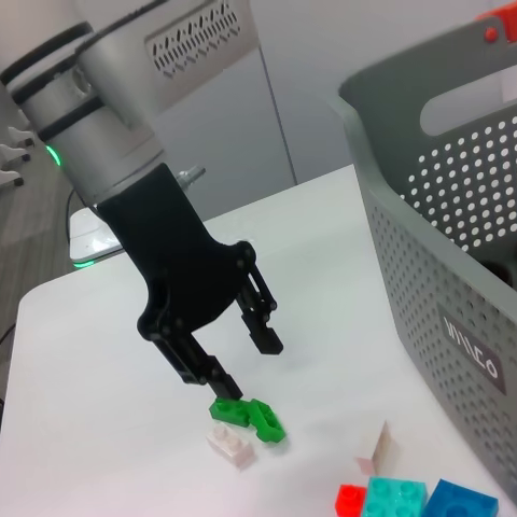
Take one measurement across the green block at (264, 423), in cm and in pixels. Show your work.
True span ≈ 3.3 cm
Edges: (252, 401), (276, 442)
Span in the image = √((276 - 252)² + (442 - 401)²) = 48 px
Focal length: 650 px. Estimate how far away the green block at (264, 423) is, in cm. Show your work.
Depth = focal length · true span / span in the image = 650 · 3.3 / 48 = 44.7 cm
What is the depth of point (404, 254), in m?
0.36
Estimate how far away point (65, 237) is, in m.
2.56
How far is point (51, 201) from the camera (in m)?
2.94
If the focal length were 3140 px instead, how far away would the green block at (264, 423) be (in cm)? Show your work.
Depth = focal length · true span / span in the image = 3140 · 3.3 / 48 = 215.9 cm
